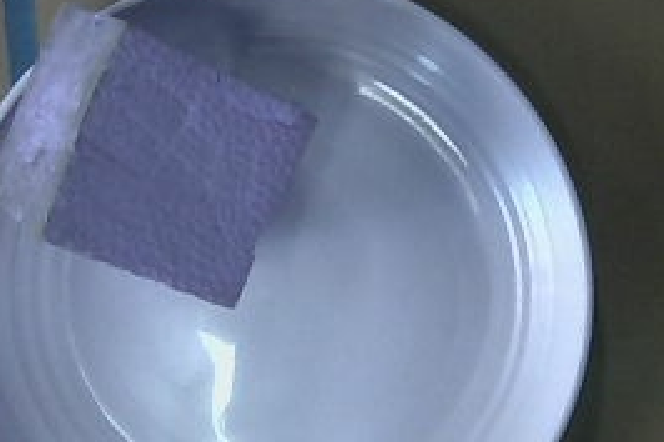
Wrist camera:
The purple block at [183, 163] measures 59 mm across.
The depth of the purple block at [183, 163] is 331 mm.
